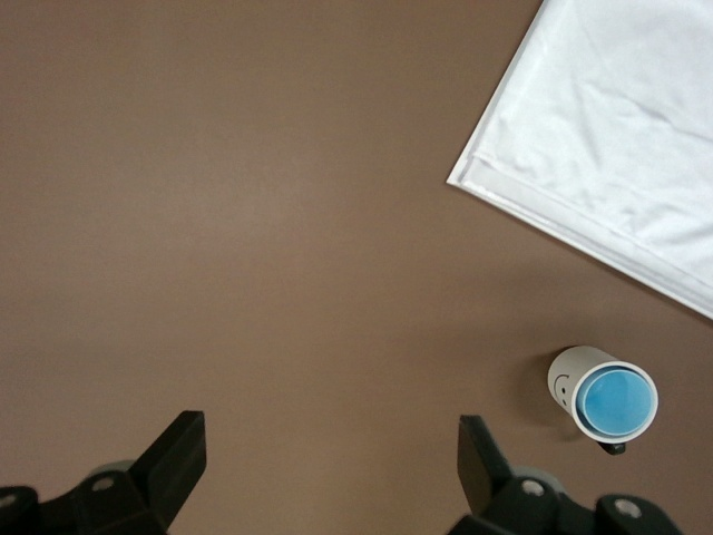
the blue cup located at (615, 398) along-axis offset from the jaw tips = 12.2 in
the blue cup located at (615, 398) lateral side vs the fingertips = Right
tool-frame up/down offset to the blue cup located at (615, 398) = Down by 4.2 in
